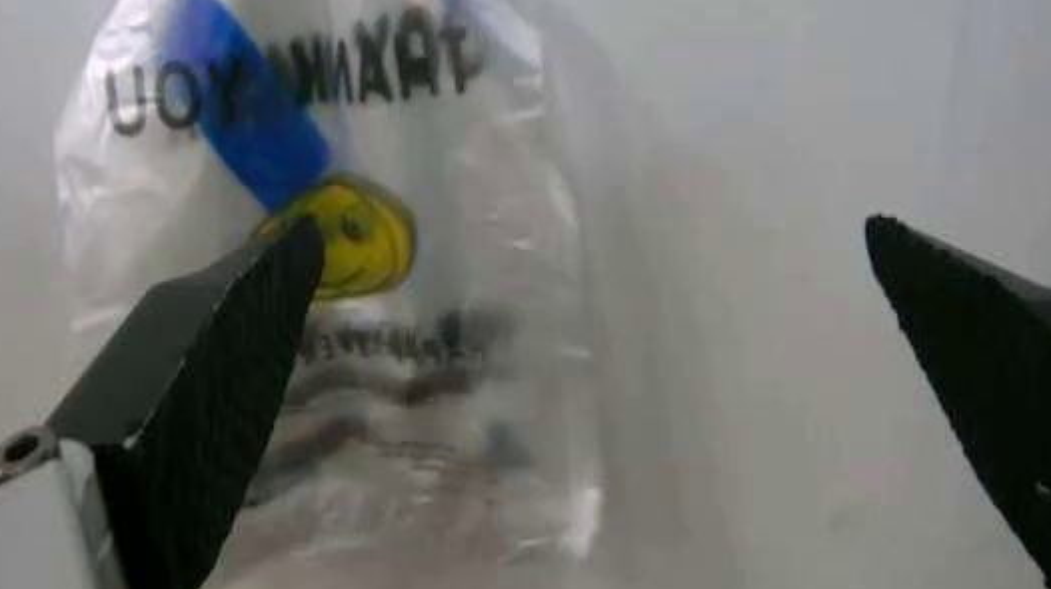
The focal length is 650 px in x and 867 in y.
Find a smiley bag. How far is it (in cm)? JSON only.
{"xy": [304, 56], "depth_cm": 40.3}
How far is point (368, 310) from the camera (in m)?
0.424
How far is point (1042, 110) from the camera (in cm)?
38.2
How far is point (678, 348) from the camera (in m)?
0.437
